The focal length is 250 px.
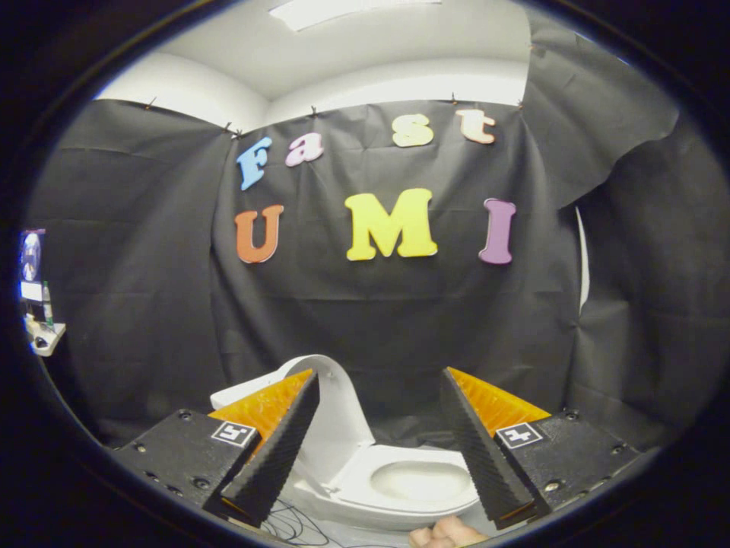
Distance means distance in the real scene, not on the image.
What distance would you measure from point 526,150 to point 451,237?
672 mm

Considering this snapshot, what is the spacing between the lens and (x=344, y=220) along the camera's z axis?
107.3 cm

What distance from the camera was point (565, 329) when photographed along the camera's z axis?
0.724 meters

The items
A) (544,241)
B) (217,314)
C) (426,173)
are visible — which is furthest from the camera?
(217,314)

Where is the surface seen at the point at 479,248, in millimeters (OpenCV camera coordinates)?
(466, -122, 923)

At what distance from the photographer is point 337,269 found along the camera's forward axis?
107.9 centimetres

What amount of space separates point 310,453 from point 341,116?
1681mm

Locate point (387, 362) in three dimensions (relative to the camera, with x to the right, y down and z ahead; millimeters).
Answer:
(97, 465, 1053)

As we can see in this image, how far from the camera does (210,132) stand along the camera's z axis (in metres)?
1.037

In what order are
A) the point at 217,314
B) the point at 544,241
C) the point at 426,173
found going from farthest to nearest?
the point at 217,314 > the point at 426,173 > the point at 544,241

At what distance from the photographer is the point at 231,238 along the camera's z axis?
1214mm

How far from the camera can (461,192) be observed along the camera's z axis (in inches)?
37.00

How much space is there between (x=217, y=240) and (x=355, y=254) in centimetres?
82.0

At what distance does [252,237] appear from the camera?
1.195 meters

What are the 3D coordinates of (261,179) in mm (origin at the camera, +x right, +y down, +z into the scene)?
(-597, -610, 1200)

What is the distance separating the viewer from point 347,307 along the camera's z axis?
42.42 inches

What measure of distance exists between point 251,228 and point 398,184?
0.796 metres

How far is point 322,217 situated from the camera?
1.101 meters

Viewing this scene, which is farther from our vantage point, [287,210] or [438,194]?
[287,210]

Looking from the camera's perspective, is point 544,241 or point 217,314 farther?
point 217,314

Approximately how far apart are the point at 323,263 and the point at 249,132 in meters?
1.230

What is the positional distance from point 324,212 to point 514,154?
966mm
